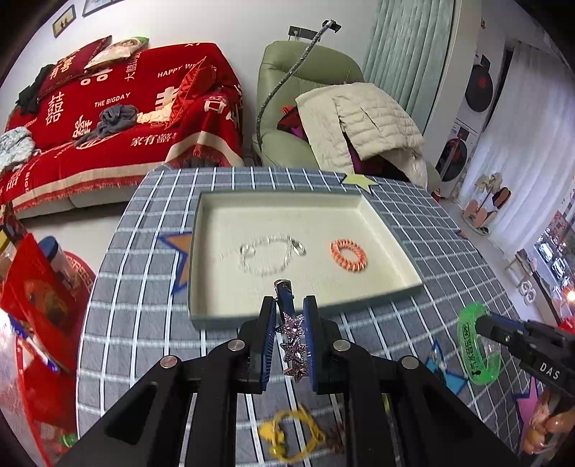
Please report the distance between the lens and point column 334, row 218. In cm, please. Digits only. 37.7
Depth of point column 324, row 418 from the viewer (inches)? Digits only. 6.3
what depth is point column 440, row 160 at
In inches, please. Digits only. 57.9
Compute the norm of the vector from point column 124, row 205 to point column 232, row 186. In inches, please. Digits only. 43.1
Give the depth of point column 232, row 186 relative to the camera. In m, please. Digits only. 0.399
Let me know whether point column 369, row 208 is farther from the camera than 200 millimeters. yes
